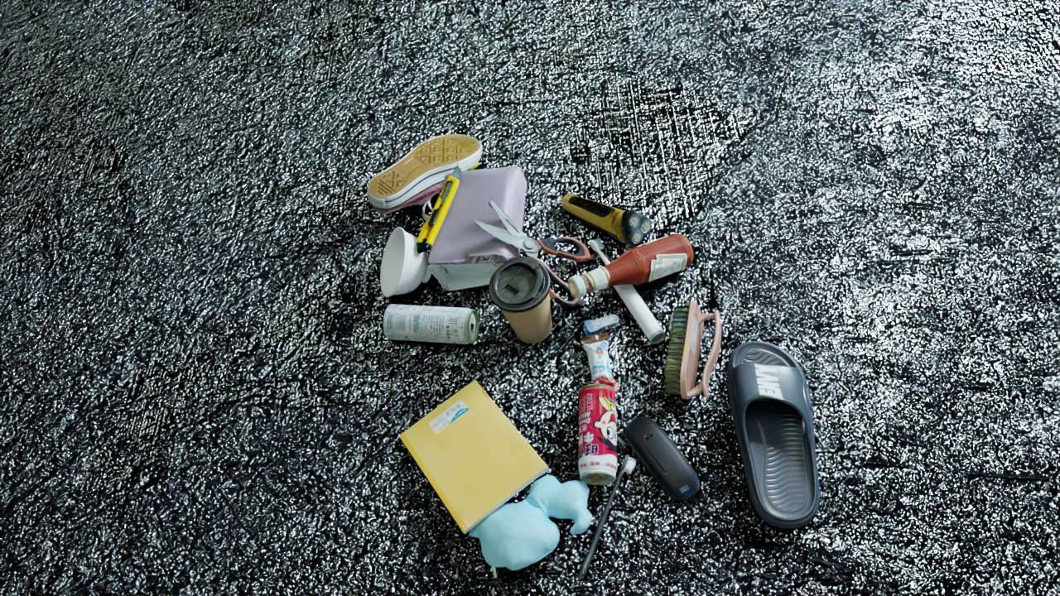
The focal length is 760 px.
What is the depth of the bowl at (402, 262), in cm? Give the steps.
Edge pixels: (399, 227), (399, 295)
True span parallel to the image plane: about 11.5 cm
Span in pixels = 295 - 227 = 68 px
Depth = focal length * true span / span in pixels = 760 * 11.5 / 68 = 128.5 cm
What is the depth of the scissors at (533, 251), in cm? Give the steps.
Edge pixels: (490, 200), (581, 303)
True span parallel to the image plane: about 22.0 cm
Span in pixels = sqrt((581 - 490)^2 + (303 - 200)^2) = 137 px
Depth = focal length * true span / span in pixels = 760 * 22.0 / 137 = 122.0 cm
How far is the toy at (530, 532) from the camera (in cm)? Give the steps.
Edge pixels: (482, 555), (587, 487)
True span parallel to the image plane: about 16.8 cm
Span in pixels = sqrt((587 - 482)^2 + (555 - 487)^2) = 125 px
Depth = focal length * true span / span in pixels = 760 * 16.8 / 125 = 102.1 cm
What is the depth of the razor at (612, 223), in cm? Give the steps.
Edge pixels: (562, 196), (647, 234)
True span parallel to the image plane: about 15.5 cm
Span in pixels = sqrt((647 - 562)^2 + (234 - 196)^2) = 93 px
Depth = focal length * true span / span in pixels = 760 * 15.5 / 93 = 126.7 cm
